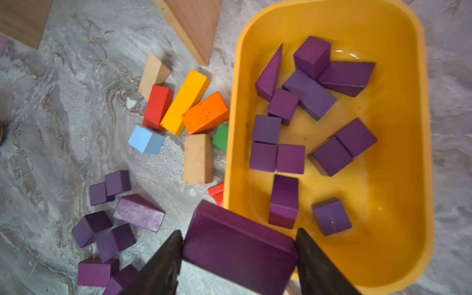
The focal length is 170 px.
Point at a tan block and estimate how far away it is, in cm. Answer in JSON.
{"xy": [198, 158], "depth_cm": 20.8}
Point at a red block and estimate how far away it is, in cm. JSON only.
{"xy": [215, 194], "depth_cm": 20.5}
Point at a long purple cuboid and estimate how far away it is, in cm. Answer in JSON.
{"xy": [240, 251], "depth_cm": 8.6}
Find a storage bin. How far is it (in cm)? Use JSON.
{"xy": [398, 179], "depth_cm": 15.1}
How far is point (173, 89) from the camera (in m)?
0.26
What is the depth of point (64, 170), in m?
0.29
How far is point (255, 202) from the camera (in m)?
0.21
